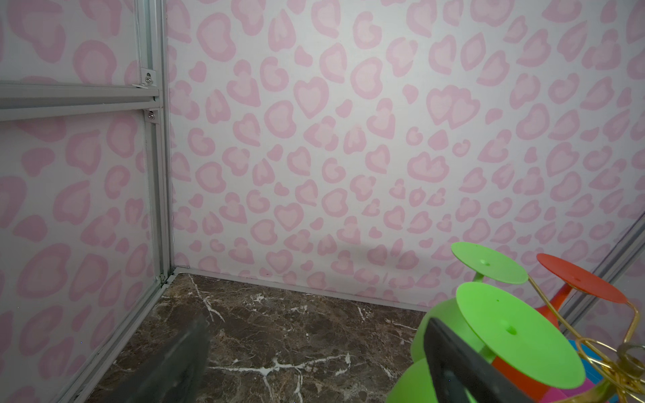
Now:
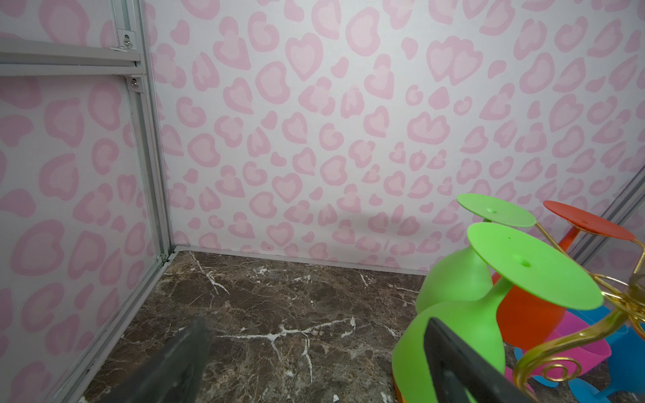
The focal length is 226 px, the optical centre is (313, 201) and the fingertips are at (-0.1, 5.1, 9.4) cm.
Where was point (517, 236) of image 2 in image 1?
[506, 299]
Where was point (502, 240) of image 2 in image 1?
[490, 303]
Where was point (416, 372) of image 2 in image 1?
out of view
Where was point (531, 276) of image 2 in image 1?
[515, 346]
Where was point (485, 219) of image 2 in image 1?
[477, 273]
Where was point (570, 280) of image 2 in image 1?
[555, 352]
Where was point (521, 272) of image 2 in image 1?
[505, 341]
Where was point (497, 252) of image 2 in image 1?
[483, 316]
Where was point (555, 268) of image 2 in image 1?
[541, 337]
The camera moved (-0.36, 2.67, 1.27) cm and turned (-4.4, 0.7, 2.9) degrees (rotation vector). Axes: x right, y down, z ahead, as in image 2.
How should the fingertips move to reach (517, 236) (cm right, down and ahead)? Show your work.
Match in image 1: (506, 299)
Lens distortion: small, but non-square pixels can throw off triangulation
Estimated depth: about 18.0 cm
Right of the camera: about 16.3 cm
Down from the camera: about 2.6 cm
From the fingertips = (right, down, depth) - fingertips = (16.3, 2.6, 18.0) - (-0.1, 5.1, 9.4) = (16.4, -2.5, 8.6) cm
If I closed now, would that point be between the fingertips? no
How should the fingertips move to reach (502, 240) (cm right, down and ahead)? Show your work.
Match in image 1: (490, 303)
Lens distortion: small, but non-square pixels can throw off triangulation
Estimated depth: about 17.4 cm
Right of the camera: about 14.6 cm
Down from the camera: about 2.8 cm
From the fingertips = (right, down, depth) - fingertips = (14.6, 2.8, 17.4) - (-0.1, 5.1, 9.4) = (14.7, -2.3, 8.0) cm
If I closed now, would that point be between the fingertips? no
